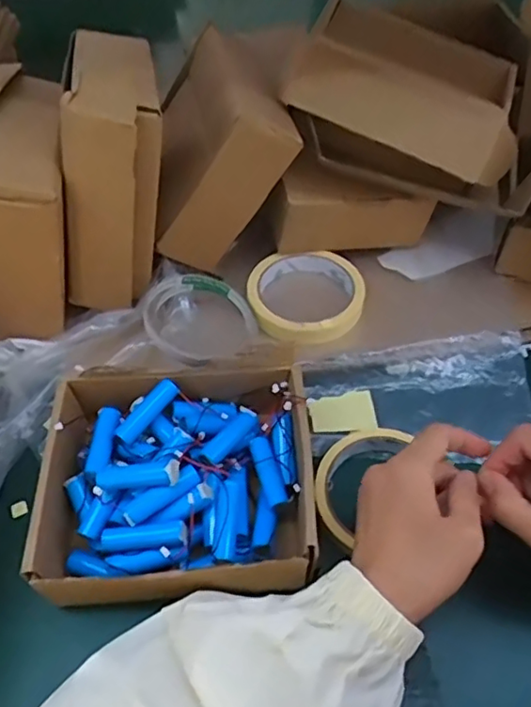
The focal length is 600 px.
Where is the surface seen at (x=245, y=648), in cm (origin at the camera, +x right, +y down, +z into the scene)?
(-0.9, 14.2, 28.6)

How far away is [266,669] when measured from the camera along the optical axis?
0.278 metres

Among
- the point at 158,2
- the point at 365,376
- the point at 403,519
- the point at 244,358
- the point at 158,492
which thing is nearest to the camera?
the point at 403,519

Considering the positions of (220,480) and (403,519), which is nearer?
(403,519)

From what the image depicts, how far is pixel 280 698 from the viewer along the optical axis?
0.270 m

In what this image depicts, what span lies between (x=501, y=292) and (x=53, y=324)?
376mm

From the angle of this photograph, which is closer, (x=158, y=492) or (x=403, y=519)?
(x=403, y=519)

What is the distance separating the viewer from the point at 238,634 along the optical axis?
0.291 metres

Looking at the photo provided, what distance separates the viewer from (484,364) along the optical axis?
0.475 metres

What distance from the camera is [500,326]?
535 mm

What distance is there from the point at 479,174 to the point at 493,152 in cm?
2.2

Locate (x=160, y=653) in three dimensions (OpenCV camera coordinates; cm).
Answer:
(-5.4, 15.4, 30.5)

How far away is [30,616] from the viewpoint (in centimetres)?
37.7

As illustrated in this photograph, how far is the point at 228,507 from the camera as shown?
373 mm

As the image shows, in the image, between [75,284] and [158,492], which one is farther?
[75,284]

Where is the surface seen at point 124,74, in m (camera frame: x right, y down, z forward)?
(-0.095, -0.188, 0.406)

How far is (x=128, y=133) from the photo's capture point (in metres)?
0.374

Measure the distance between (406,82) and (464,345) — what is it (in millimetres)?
213

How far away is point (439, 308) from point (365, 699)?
336 mm

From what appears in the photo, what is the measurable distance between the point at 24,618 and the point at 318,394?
251mm

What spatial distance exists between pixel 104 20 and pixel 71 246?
771mm

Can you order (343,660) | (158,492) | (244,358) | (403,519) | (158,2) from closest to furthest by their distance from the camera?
(343,660) → (403,519) → (158,492) → (244,358) → (158,2)

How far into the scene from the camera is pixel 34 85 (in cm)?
47.2
